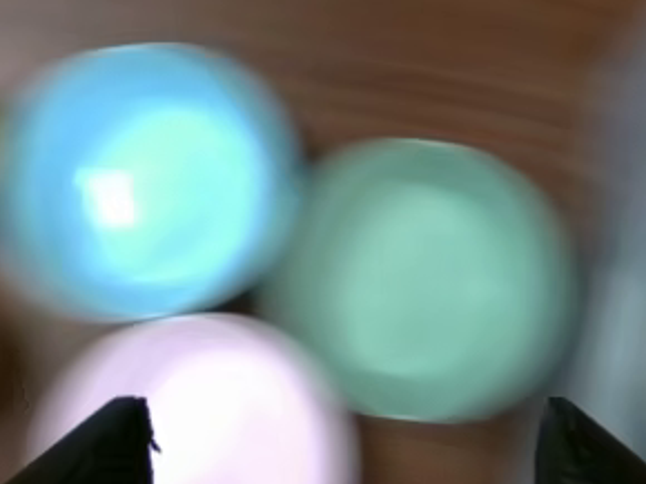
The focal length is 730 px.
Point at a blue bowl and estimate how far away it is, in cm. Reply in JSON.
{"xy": [141, 188], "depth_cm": 35.6}
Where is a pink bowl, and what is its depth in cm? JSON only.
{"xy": [255, 460], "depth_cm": 33.4}
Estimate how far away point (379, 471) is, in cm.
34.3
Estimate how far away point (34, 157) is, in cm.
31.8
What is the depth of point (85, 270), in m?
0.318
